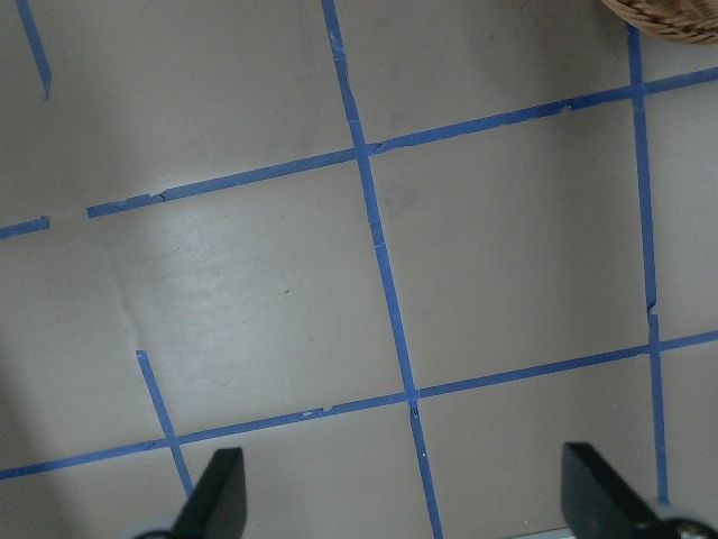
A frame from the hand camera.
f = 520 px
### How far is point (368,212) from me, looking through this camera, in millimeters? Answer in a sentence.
From where the picture was taken, point (368,212) is about 460 millimeters away.

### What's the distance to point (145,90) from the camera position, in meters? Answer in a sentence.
Point (145,90) lies at roughly 0.431 meters from the camera.

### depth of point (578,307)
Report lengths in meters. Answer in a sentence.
The distance from the camera to point (578,307) is 0.485 meters.

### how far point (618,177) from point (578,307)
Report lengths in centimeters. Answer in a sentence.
A straight line from point (618,177) to point (578,307) would be 12.1 centimeters long.

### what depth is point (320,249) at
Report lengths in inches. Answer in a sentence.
Looking through the camera, point (320,249) is about 18.5 inches away.

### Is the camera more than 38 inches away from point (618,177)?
no

